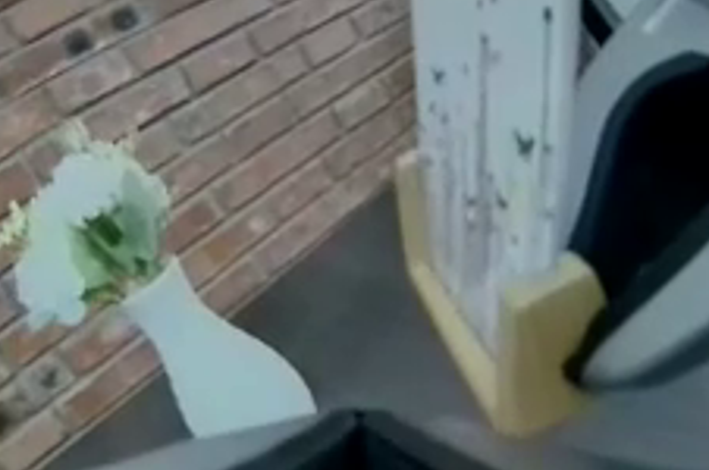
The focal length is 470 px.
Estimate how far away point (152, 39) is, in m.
0.632
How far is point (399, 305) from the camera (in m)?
0.515
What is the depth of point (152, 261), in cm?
33.3
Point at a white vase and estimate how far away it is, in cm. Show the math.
Location: (230, 386)
Endpoints: (173, 391), (246, 332)
Size in pixels = √((246 - 173)² + (391 - 332)²) = 94 px
Real size ≈ 7.7 cm
Depth = focal length × real size / size in pixels = 470 × 7.7 / 94 = 38.5 cm
